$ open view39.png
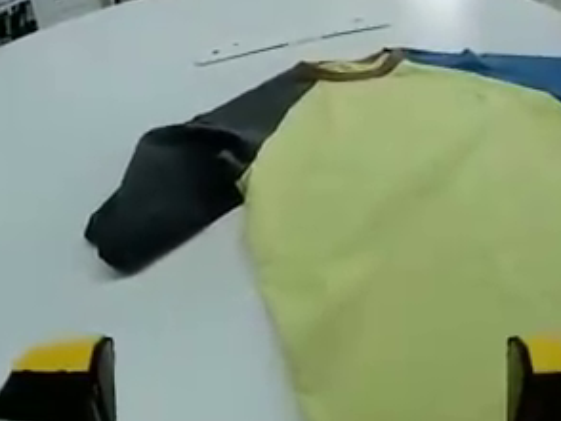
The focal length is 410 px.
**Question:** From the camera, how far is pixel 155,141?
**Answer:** approximately 33.6 centimeters

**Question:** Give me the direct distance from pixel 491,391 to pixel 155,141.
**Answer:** approximately 31.2 centimeters

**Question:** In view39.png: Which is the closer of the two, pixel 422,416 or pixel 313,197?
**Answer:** pixel 422,416

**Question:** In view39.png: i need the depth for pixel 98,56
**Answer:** approximately 60.0 centimeters

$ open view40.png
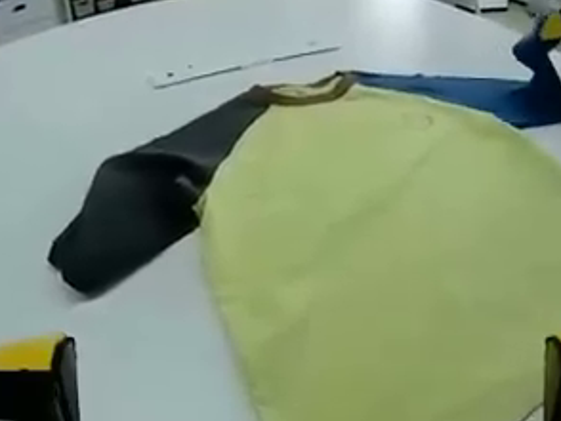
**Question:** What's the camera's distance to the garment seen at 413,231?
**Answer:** approximately 29.1 centimeters

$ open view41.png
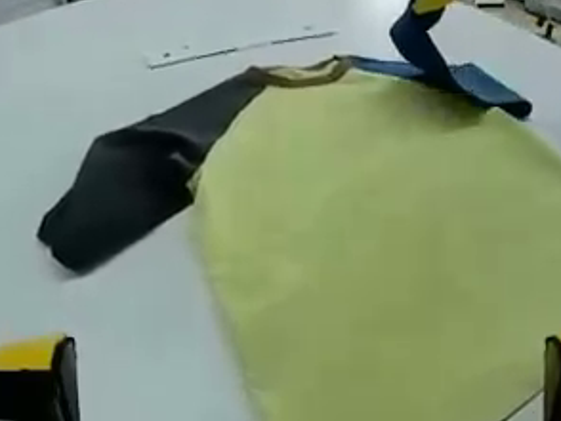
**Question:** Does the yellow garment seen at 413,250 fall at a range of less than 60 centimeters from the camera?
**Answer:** yes

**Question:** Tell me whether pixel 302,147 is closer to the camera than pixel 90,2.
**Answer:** yes

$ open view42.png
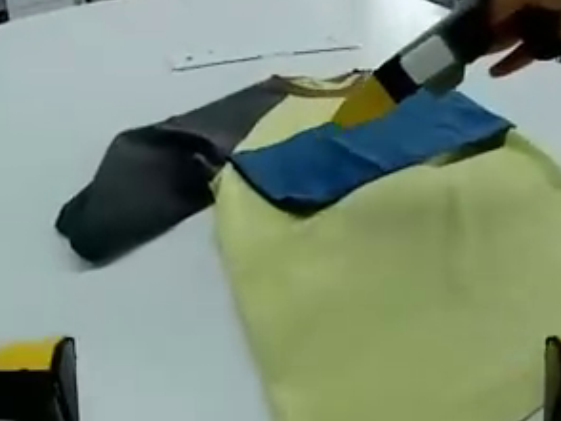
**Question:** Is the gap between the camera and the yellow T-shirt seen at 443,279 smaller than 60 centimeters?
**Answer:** yes

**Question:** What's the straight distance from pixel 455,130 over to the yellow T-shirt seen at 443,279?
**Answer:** approximately 20.5 centimeters

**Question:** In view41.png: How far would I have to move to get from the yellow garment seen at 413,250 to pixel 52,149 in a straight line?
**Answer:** approximately 34.8 centimeters

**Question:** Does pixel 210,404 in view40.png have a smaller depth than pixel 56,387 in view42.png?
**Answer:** no

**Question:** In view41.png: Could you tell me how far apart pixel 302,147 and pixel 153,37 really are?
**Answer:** approximately 39.7 centimeters

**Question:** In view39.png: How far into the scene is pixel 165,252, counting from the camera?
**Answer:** approximately 27.1 centimeters

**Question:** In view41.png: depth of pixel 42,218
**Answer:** approximately 27.9 centimeters

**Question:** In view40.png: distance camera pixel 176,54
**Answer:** approximately 60.2 centimeters

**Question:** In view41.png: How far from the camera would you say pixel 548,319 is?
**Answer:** approximately 21.6 centimeters

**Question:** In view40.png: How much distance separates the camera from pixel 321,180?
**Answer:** approximately 34.0 centimeters

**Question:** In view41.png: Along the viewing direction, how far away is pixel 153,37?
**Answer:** approximately 58.7 centimeters

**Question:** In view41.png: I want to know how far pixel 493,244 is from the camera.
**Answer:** approximately 26.4 centimeters

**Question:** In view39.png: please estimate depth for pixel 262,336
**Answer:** approximately 21.8 centimeters

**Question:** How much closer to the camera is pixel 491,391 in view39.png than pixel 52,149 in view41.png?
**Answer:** 19.0 centimeters

